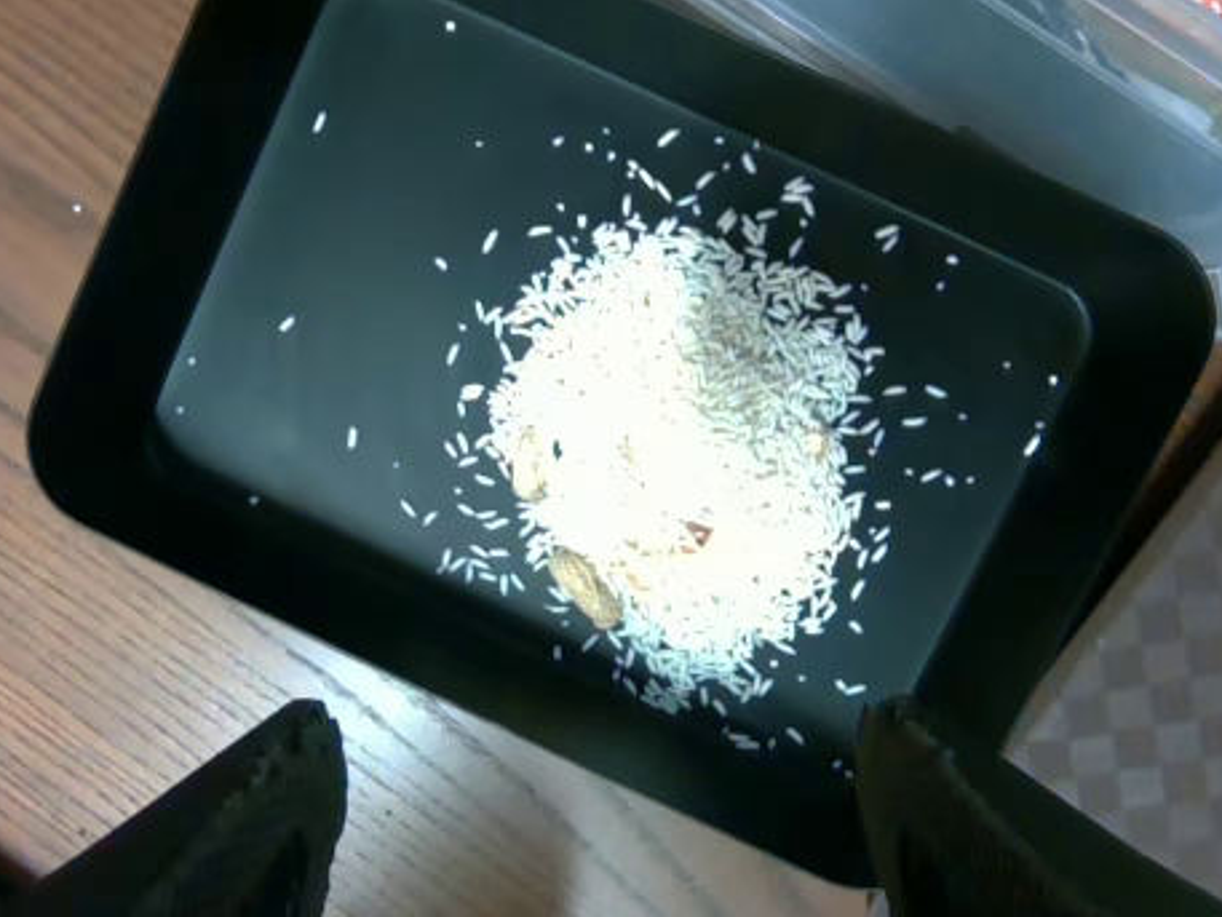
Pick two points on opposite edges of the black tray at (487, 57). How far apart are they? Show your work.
Physical size ≈ 27.5 cm
Edges: (140, 155), (1084, 598)
Size in pixels = √((1084 - 140)² + (598 - 155)²) = 1043 px
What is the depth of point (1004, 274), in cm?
25.3
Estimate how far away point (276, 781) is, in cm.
7.9
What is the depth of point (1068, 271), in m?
0.245
